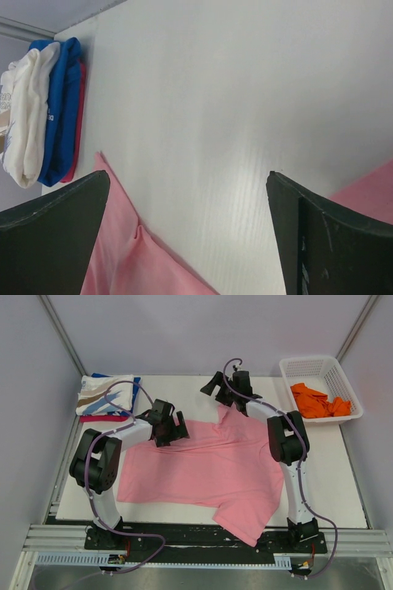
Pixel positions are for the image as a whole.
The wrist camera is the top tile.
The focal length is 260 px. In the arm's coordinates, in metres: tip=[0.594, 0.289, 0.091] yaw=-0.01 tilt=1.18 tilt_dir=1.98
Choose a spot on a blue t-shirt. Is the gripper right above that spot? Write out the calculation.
Blue t-shirt: pixel (63, 111)
Going straight down, the gripper lands at: (247, 177)
Offset right in the image: about -0.313 m
Offset up in the image: about 0.103 m
Image right, in the arm's axes = (cos(yaw), sin(yaw)) = (cos(-0.01), sin(-0.01)) = (1.000, -0.010)
Image up, in the arm's axes = (-sin(yaw), cos(yaw)) = (0.010, 1.000)
Move = offset right * image right + offset up * image up = -0.313 * (1.000, -0.010) + 0.103 * (0.010, 1.000) = (-0.312, 0.106) m
Target = tip + move = (0.594, 0.289) + (-0.312, 0.106) = (0.282, 0.395) m
Length of the move = sqrt((-0.312)^2 + 0.106^2) = 0.330 m
Lined up (within 0.02 m)? 0.330 >= 0.02, so no
